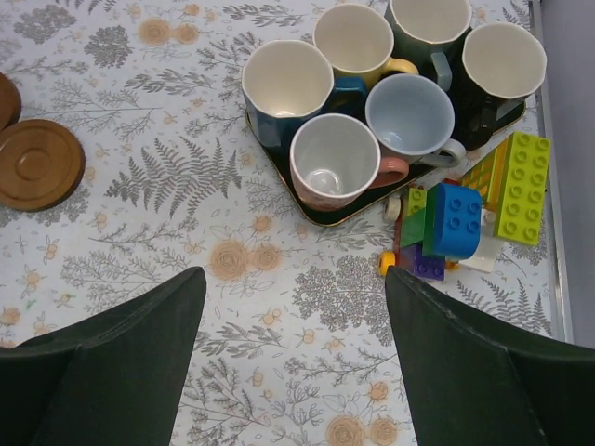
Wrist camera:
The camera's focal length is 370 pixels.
> Where does the coaster at (42, 155) sit, left or right, with respect to the gripper? Reply in plain English.
Relative to the gripper, the coaster at (42, 155) is on the left.
> How much more must the gripper move forward for its fingers to be level with the yellow wheel at (385, 255)? (Unit: centimeters) Reply in plain English.
In the gripper's forward direction, the gap from the tips to the yellow wheel at (385, 255) measures 14.7 cm.
> Project the fingertip-to-blue cup at (290, 85) vector onto the approach axis: how long is it? (Unit: centimeters) Reply in plain English.
Counting only the direction the gripper points, the blue cup at (290, 85) is ahead of the jaw tips by 23.0 cm.
> How far past the fingertips, in the pointing direction, is the coaster at (42, 155)? (Unit: centimeters) Reply in plain English.
The gripper's remaining advance to be level with the coaster at (42, 155) is 24.9 cm.
